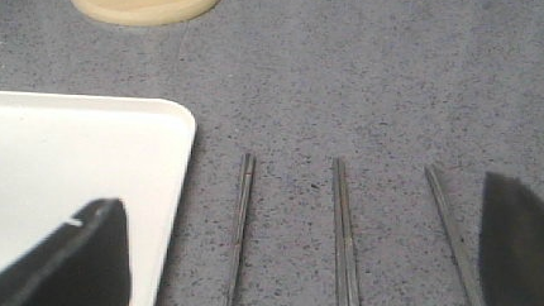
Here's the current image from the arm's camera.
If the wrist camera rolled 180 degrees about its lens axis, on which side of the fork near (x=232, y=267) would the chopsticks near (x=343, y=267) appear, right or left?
left
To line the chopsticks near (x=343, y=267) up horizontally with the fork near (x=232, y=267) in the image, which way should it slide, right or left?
left
